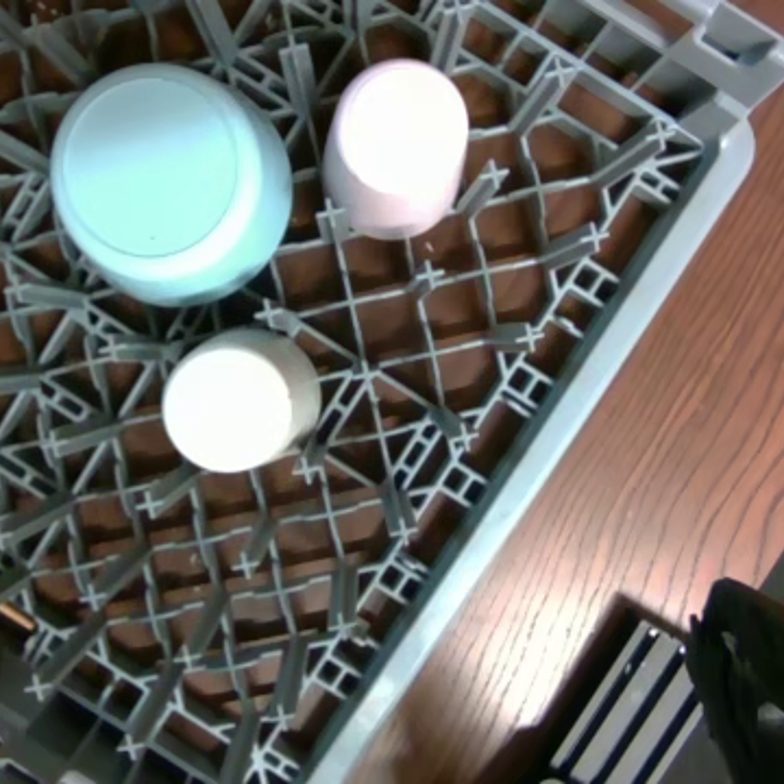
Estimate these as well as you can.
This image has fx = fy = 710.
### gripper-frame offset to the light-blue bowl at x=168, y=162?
left: 8 cm, up: 3 cm, forward: 26 cm

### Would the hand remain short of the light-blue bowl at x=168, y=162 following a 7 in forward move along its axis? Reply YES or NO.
YES

